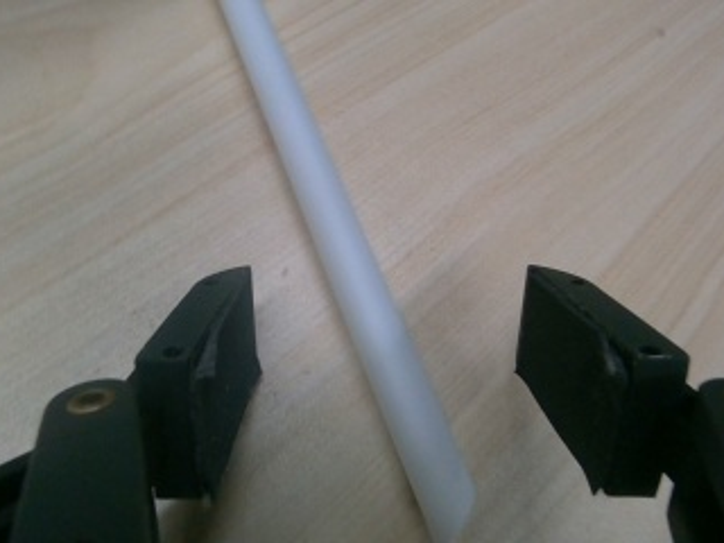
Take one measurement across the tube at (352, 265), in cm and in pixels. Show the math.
Actual span: about 1.3 cm
Endpoints: (326, 276), (374, 256)
Apparent span = sqrt((374 - 326)^2 + (276 - 256)^2) = 52 px
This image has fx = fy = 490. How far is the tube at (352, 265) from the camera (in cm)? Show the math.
Distance from the camera = focal length * actual span / apparent span = 490 * 1.3 / 52 = 12.2 cm
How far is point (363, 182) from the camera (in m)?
0.136
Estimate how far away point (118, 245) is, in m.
0.116
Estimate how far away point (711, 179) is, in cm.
16.1
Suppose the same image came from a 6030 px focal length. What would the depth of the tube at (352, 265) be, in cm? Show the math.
Distance from the camera = focal length * actual span / apparent span = 6030 * 1.3 / 52 = 150.8 cm
